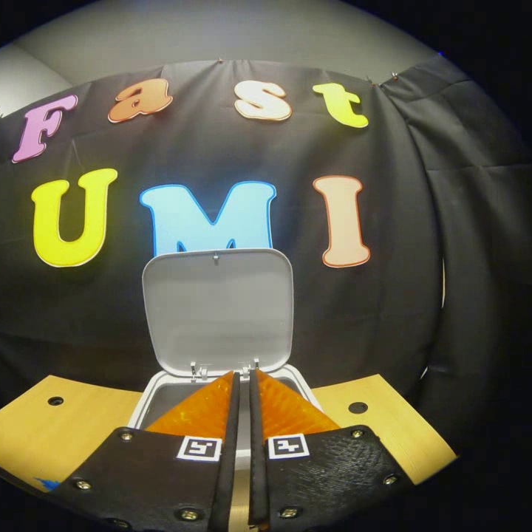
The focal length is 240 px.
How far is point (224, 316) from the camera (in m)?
0.292
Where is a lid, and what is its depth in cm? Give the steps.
Pixel: (218, 292)
Edge pixels: (146, 317), (293, 307)
Size in the image = √((293 − 146)² + (317 − 307)²) = 147 px
Actual size ≈ 18.8 cm
Distance = focal length × actual size / size in the image = 240 × 18.8 / 147 = 30.7 cm
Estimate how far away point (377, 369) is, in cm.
65.9
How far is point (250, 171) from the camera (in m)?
0.571
